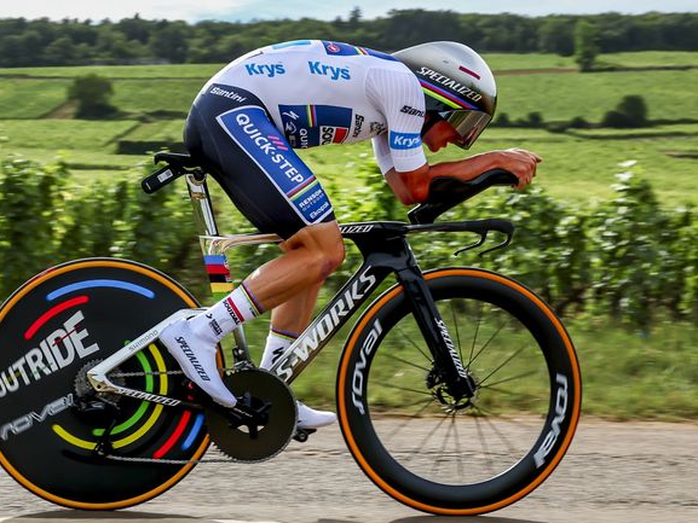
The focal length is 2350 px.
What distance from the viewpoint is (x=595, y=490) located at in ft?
28.2

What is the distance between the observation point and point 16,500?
27.3ft

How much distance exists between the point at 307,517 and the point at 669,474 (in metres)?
1.74

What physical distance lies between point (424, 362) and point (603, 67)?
29.6 meters

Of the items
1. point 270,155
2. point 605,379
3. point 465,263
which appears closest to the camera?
point 270,155

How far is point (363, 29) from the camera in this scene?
34.5 metres

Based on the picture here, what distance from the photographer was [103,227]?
15.2 m

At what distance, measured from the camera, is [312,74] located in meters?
7.98

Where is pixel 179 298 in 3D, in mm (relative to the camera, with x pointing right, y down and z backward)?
(-591, 131, -8195)

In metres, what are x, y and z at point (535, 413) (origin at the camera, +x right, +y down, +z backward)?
(0.72, 0.59, -9.02)

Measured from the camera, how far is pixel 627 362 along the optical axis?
1228 centimetres

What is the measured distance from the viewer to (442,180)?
7.95 metres

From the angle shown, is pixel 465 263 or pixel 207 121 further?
pixel 465 263

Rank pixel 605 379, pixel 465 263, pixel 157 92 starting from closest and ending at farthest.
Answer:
pixel 605 379 < pixel 465 263 < pixel 157 92

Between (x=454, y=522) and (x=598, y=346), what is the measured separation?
4.96m

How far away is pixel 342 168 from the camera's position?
1642 cm

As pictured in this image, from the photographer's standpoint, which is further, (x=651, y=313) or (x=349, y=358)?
(x=651, y=313)

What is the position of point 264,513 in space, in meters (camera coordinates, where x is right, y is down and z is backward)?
(-0.29, 0.86, -8.02)

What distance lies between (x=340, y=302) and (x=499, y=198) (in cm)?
659

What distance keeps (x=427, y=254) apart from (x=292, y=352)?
6.06 meters

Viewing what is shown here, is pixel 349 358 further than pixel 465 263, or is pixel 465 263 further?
pixel 465 263

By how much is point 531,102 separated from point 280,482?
2468 centimetres

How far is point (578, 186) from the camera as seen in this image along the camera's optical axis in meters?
19.7
